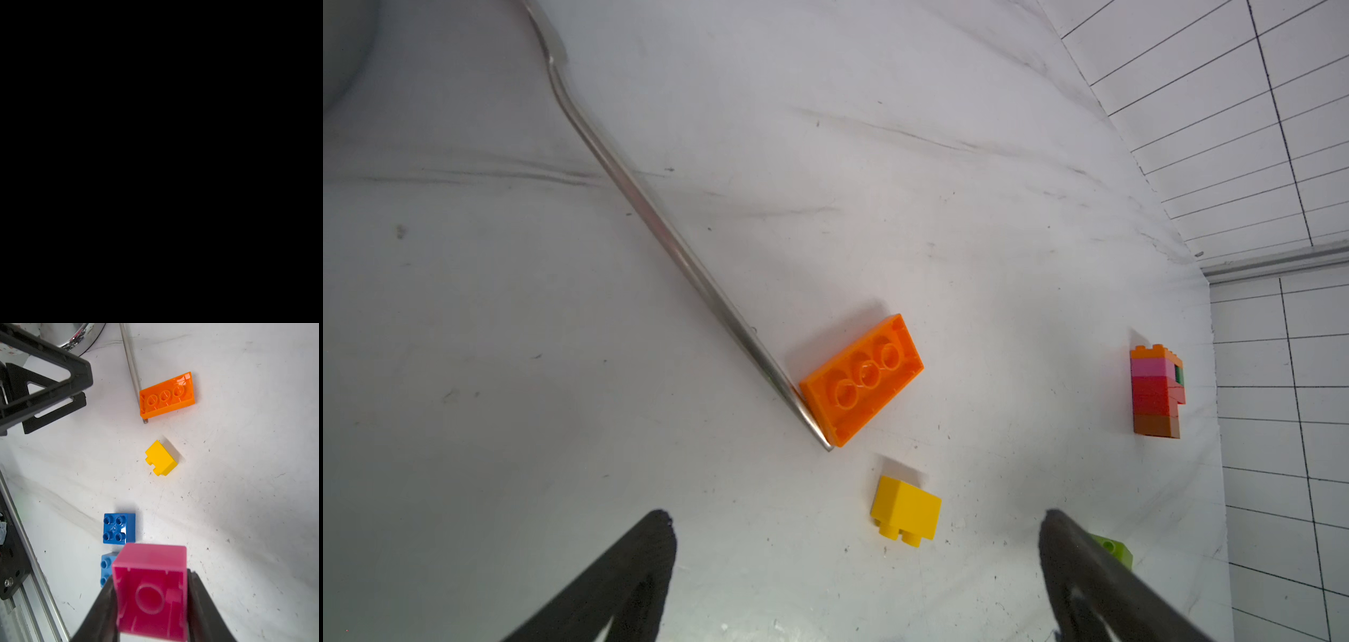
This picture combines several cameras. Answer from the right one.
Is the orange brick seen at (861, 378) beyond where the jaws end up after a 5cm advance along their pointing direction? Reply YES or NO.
YES
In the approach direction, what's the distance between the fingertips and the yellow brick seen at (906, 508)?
5.4cm
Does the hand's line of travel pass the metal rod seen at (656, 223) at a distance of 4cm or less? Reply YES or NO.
NO
